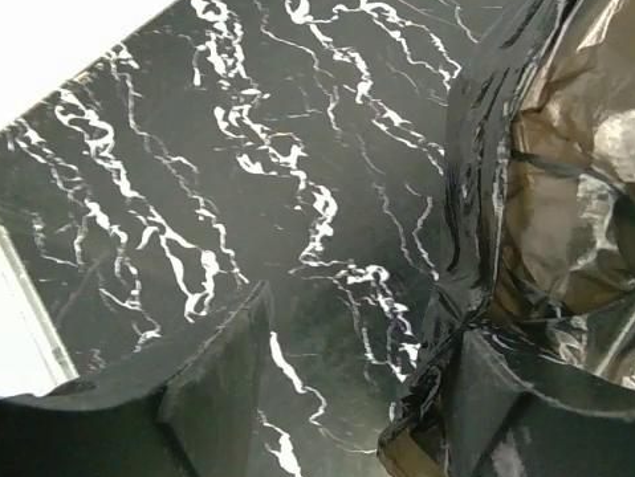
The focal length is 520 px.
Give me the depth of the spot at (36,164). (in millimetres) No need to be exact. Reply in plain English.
It's roughly 498 millimetres from the lens.
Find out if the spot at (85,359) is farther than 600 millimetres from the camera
no
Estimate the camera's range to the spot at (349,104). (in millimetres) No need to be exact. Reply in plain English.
The camera is 437 millimetres from the spot at (349,104).
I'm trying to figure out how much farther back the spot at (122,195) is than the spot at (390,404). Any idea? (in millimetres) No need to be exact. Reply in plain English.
The spot at (122,195) is farther by 95 millimetres.
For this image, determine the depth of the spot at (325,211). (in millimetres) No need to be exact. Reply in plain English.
Depth: 420 millimetres.
